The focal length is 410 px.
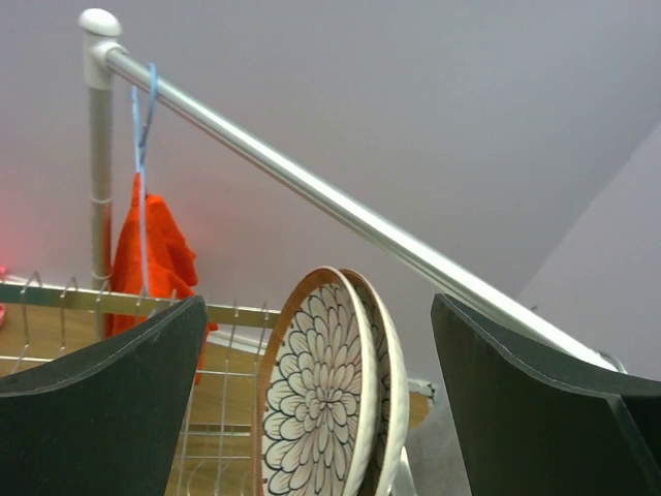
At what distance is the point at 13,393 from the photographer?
2.52 inches

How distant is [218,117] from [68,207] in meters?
0.515

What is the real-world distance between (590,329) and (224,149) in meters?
0.582

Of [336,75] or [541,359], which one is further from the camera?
[336,75]

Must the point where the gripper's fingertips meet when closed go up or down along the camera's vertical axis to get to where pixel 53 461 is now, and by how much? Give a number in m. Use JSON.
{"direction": "down", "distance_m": 0.017}

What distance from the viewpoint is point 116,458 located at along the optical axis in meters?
0.088

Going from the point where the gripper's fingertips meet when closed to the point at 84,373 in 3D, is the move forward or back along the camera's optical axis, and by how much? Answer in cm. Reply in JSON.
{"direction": "back", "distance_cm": 6.9}

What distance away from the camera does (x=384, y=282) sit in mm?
738

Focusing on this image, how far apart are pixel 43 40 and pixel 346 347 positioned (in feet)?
1.854

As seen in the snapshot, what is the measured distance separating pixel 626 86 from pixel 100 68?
1.992ft

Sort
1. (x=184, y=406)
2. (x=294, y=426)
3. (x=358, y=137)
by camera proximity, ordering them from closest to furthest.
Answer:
(x=184, y=406) < (x=294, y=426) < (x=358, y=137)

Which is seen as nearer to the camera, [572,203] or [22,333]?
[572,203]

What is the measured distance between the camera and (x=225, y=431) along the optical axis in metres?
0.638

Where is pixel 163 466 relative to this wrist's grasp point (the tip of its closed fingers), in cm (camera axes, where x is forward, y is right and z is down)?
(-3.7, -4.1, 4.1)

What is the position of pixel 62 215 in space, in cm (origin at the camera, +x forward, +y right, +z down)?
(68.7, -46.4, -5.9)

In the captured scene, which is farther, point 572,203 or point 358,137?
point 572,203

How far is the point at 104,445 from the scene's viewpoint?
84 millimetres

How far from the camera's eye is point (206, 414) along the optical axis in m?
0.691

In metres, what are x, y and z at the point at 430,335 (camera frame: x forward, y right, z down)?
(0.814, 0.195, 0.171)

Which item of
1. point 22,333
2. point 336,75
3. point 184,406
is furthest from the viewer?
point 22,333

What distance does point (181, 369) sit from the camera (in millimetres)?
125

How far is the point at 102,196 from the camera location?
1.478 ft

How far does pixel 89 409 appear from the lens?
0.079 meters

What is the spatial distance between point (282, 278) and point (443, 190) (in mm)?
324

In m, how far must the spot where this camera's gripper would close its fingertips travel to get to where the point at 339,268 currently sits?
0.572

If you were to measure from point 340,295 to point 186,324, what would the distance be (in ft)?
0.643

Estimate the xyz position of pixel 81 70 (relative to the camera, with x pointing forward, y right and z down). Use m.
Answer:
(0.545, -0.343, -0.244)
